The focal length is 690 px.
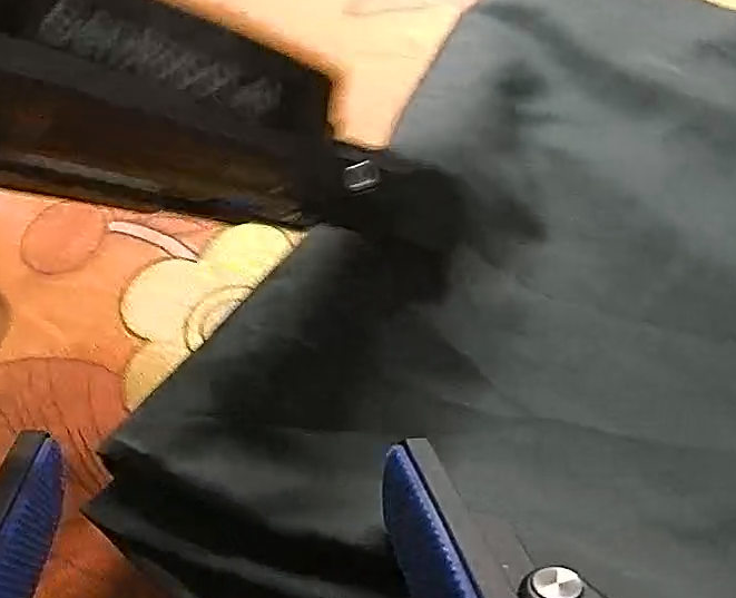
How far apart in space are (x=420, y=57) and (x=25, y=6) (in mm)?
211

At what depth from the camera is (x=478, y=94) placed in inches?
8.01

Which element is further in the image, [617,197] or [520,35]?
[520,35]

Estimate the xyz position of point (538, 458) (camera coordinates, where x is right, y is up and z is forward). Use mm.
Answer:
(40, -36, 151)

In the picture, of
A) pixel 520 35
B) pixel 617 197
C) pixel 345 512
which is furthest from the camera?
pixel 520 35

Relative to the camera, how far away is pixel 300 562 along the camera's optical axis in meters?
0.133

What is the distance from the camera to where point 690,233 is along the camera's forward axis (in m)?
0.178

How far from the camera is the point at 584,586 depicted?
8.1 centimetres

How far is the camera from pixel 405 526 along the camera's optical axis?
0.356 feet

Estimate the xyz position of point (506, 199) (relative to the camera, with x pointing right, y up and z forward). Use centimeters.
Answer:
(3.8, 2.6, 18.5)

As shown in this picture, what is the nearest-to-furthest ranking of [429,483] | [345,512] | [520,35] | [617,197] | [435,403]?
[429,483] < [345,512] < [435,403] < [617,197] < [520,35]

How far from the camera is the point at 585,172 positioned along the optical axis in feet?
0.625

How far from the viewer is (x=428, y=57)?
25.2 centimetres

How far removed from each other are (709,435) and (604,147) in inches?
3.52

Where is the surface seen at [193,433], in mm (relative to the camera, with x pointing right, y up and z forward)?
(-37, -29, 142)

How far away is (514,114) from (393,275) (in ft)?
0.238

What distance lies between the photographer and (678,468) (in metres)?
0.147

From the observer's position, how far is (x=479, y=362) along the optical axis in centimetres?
16.3

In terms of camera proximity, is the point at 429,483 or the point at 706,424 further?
the point at 706,424

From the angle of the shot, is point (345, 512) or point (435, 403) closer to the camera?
point (345, 512)

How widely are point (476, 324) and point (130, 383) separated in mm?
93

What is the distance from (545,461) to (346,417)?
0.154 feet
